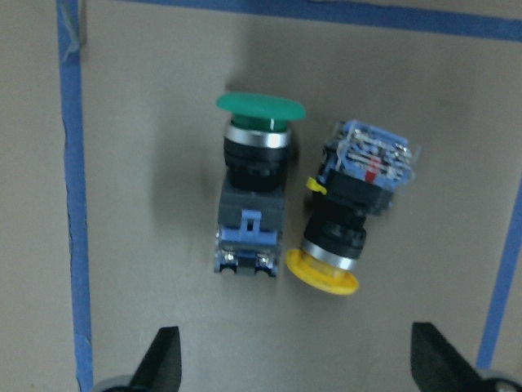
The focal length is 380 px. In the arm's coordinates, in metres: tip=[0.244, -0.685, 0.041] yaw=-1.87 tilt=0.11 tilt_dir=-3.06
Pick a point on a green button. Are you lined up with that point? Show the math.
Green button: pixel (252, 196)
Spot straight below the gripper: (282, 280)
Offset right in the image ≈ -0.015 m
Offset up in the image ≈ 0.053 m
Image right, in the arm's axes = (cos(yaw), sin(yaw)) = (cos(-1.87), sin(-1.87)) = (-0.295, -0.956)
Image up, in the arm's axes = (-sin(yaw), cos(yaw)) = (0.956, -0.295)
Move = offset right × image right + offset up × image up = -0.015 × (-0.295, -0.956) + 0.053 × (0.956, -0.295) = (0.055, -0.001) m
New position = tip + move = (0.244, -0.685) + (0.055, -0.001) = (0.299, -0.686) m
Distance to move = √(0.055² + (-0.001)²) = 0.055 m
Lined up (within 0.02 m)? 0.055 ≥ 0.02, so no
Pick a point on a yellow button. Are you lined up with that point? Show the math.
Yellow button: pixel (351, 212)
Spot straight below the gripper: (282, 280)
Offset right in the image ≈ 0.035 m
Offset up in the image ≈ 0.041 m
Image right, in the arm's axes = (cos(yaw), sin(yaw)) = (cos(-1.87), sin(-1.87)) = (-0.295, -0.956)
Image up, in the arm's axes = (-sin(yaw), cos(yaw)) = (0.956, -0.295)
Move = offset right × image right + offset up × image up = 0.035 × (-0.295, -0.956) + 0.041 × (0.956, -0.295) = (0.029, -0.046) m
New position = tip + move = (0.244, -0.685) + (0.029, -0.046) = (0.273, -0.731) m
Distance to move = √(0.029² + (-0.046)²) = 0.054 m
Lined up (within 0.02 m)? 0.054 ≥ 0.02, so no
